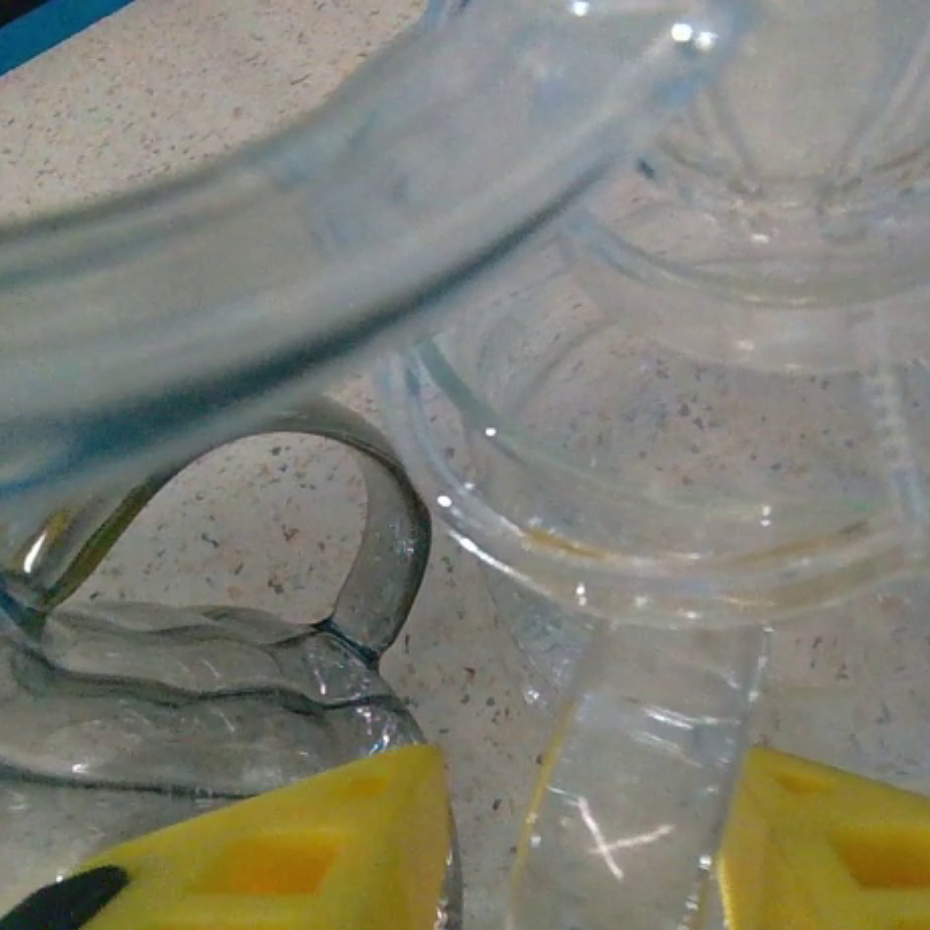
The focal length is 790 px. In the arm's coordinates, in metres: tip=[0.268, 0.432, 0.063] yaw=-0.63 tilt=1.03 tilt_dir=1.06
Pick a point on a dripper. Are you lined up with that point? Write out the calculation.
Dripper: at (787, 384)
Spot straight below the gripper: (636, 846)
Offset right in the image: about 0.039 m
Offset up in the image: about 0.091 m
Image right, in the arm's axes = (cos(yaw), sin(yaw)) = (cos(-0.63), sin(-0.63)) = (0.808, -0.589)
Image up, in the arm's axes = (-sin(yaw), cos(yaw)) = (0.589, 0.808)
Move = offset right * image right + offset up * image up = 0.039 * (0.808, -0.589) + 0.091 * (0.589, 0.808) = (0.085, 0.051) m
Goal = tip + move = (0.268, 0.432) + (0.085, 0.051) = (0.353, 0.483) m
Length of the move = sqrt(0.085^2 + 0.051^2) = 0.099 m
Lined up (within 0.02 m)? 0.099 >= 0.02, so no
